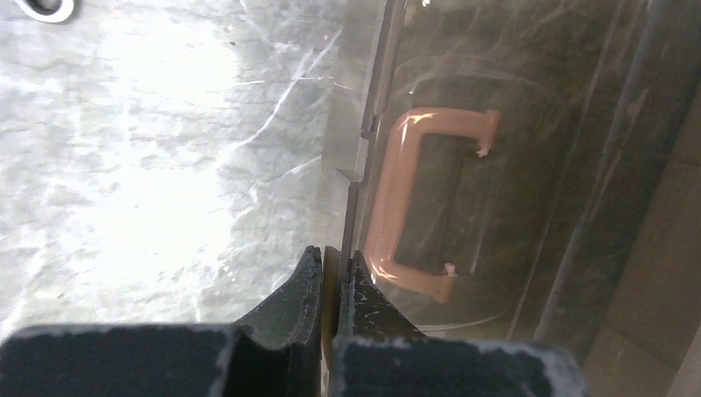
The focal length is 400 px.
the lid at column 520, row 96 camera depth = 0.249 m
distance between the lid at column 520, row 96 and the spot at pixel column 336, row 116 = 0.117 m
the spot at pixel column 44, row 118–the spot at pixel column 39, row 204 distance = 0.046 m
viewer distance to the spot at pixel column 180, row 147 = 0.217 m
camera-to-spot at pixel column 336, row 116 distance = 0.229 m
measured depth of the spot at pixel column 85, row 205 = 0.217 m
the spot at pixel column 44, row 118 camera distance = 0.199 m
